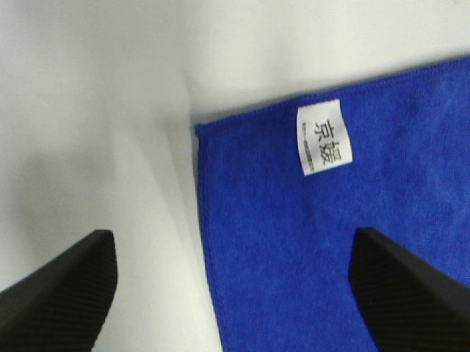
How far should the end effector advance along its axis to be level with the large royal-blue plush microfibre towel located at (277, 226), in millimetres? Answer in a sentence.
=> The approach depth from the fingertips to the large royal-blue plush microfibre towel located at (277, 226) is about 65 millimetres.
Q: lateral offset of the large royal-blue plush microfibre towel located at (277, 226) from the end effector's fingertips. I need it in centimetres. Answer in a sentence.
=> The left/right displacement of the large royal-blue plush microfibre towel located at (277, 226) relative to the tool tip is 2.4 centimetres right.
